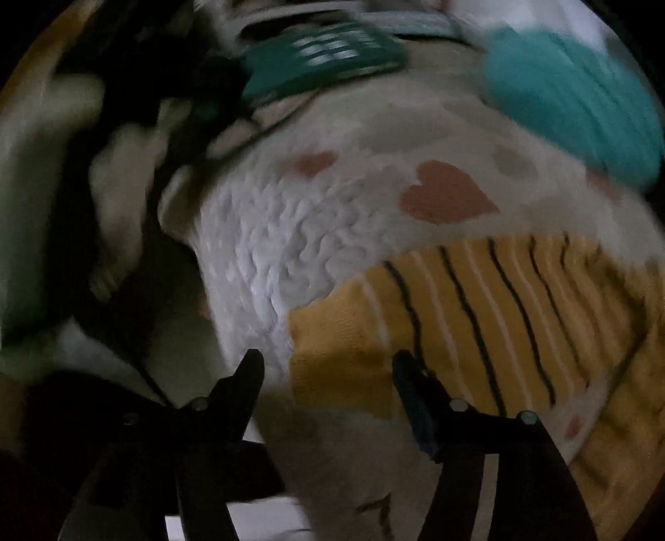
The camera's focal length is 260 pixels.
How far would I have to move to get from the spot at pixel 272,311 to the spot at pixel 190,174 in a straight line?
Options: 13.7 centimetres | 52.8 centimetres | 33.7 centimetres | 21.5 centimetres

21.5 centimetres

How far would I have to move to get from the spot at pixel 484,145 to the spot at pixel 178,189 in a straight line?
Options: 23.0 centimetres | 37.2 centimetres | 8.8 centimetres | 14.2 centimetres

37.2 centimetres

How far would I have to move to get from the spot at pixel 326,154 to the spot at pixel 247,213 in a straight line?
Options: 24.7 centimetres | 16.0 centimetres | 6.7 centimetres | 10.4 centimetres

10.4 centimetres

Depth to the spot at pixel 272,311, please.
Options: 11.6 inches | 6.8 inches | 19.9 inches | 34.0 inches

6.8 inches

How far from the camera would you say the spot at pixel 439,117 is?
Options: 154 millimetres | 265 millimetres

265 millimetres

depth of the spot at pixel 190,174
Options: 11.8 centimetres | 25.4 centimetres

25.4 centimetres

